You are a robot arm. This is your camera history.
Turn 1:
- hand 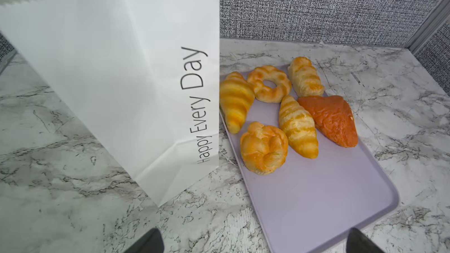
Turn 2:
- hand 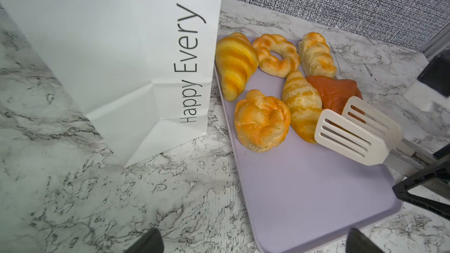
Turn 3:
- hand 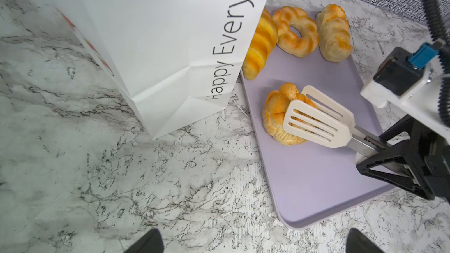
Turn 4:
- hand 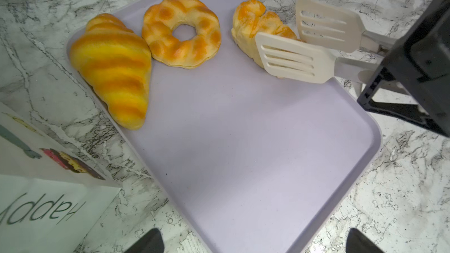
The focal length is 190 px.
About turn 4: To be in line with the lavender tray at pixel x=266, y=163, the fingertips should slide 20 mm right.
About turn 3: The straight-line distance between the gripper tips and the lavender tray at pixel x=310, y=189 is 226 mm.
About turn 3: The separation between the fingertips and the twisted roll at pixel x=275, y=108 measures 204 mm.
